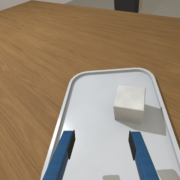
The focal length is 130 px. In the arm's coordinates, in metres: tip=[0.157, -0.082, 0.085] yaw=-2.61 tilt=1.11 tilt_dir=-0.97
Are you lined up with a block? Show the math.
Block: at (130, 104)
Going straight down, the gripper lands at: (106, 150)
Gap right in the image ~ 0.044 m
Gap up in the image ~ 0.054 m
Image right, in the arm's axes = (cos(yaw), sin(yaw)) = (cos(-2.61), sin(-2.61)) = (-0.862, -0.507)
Image up, in the arm's axes = (-sin(yaw), cos(yaw)) = (0.507, -0.862)
Move = gap right * image right + gap up * image up = 0.044 * (-0.862, -0.507) + 0.054 * (0.507, -0.862) = (-0.011, -0.069) m
Target = tip + move = (0.157, -0.082) + (-0.011, -0.069) = (0.146, -0.151) m
Distance to move = sqrt((-0.011)**2 + (-0.069)**2) = 0.070 m
Lined up (within 0.02 m)? 0.070 >= 0.02, so no
